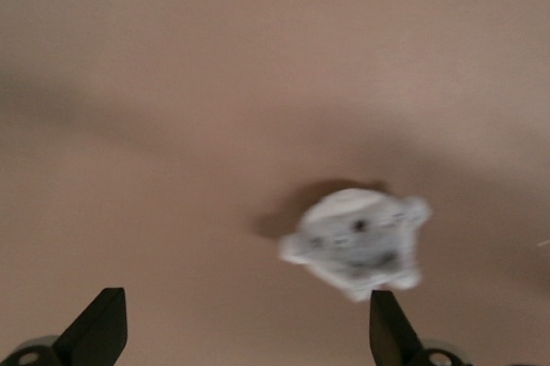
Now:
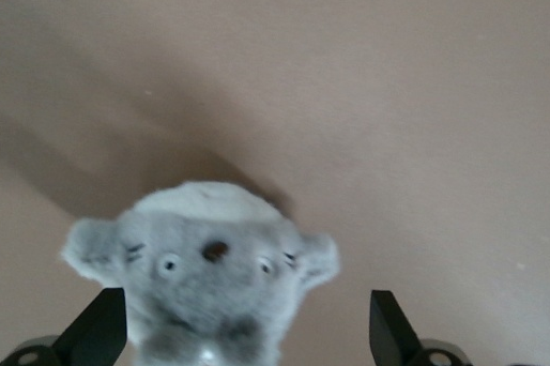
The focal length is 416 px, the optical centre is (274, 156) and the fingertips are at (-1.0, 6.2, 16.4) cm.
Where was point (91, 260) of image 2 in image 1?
[299, 253]
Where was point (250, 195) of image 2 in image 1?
[363, 190]
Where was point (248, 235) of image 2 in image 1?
[372, 212]
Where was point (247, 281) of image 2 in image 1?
[381, 234]
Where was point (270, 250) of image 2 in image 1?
[385, 216]
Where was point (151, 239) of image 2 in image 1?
[324, 232]
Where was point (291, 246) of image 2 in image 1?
[395, 210]
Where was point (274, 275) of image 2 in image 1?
[393, 227]
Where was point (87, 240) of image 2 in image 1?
[290, 245]
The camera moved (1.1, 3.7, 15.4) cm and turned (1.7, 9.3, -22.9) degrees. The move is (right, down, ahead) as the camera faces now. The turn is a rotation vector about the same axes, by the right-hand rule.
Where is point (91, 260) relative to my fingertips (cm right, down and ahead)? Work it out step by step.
In image 1: (299, 253)
Lens distortion: small
Corrected for the turn = (299, 253) rotated by (-1.7, -9.3, 22.9) degrees = (190, 256)
Shift in x = 190 − 91 = 99 px
Pixels from centre = 190 − 274 = -84 px
Depth = (focal length × move right − pixels from centre × move ahead) / shift = (416 × 1.1 − (-84) × 15.4) / 99 = (457.6 − (-1293.6)) / 99 = 1751.2 / 99 = 17.7 cm
Right of the camera = (x − centre x) × depth / focal length = (91 − 274) × 17.7 / 416 = -7.8 cm
Down from the camera = (y − centre y) × depth / focal length = (260 − 156) × 17.7 / 416 = 4.4 cm
Offset = (right, down, depth) − fingertips = (-7.8, 4.4, 17.7) − (-1.0, 6.2, 16.4) = (-6.8, -1.8, 1.3) cm
Is that point where the fingertips would close? no
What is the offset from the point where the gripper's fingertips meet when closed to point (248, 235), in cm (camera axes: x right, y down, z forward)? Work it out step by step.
In image 1: (372, 212)
Lens distortion: small, but the point shifts too little to triangulate reliably
Depth by eye ≈ 17.2 cm
Right of the camera = (x − centre x) × depth / focal length = (248 − 274) × 17.2 / 416 = -1.1 cm
Down from the camera = (y − centre y) × depth / focal length = (235 − 156) × 17.2 / 416 = 3.3 cm
Offset = (right, down, depth) − fingertips = (-1.1, 3.3, 17.2) − (-1.0, 6.2, 16.4) = (-0.1, -2.9, 0.8) cm
Is that point where the fingertips would close? no
